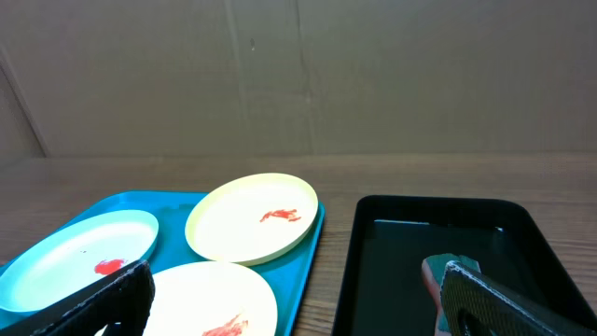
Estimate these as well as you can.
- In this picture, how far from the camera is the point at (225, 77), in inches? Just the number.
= 25.2
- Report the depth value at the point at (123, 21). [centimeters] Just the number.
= 65.1
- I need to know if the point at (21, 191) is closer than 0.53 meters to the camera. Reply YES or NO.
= NO
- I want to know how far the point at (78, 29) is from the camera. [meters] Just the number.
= 0.688
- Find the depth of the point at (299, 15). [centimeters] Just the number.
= 55.1
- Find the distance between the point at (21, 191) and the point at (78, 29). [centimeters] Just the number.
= 39.0
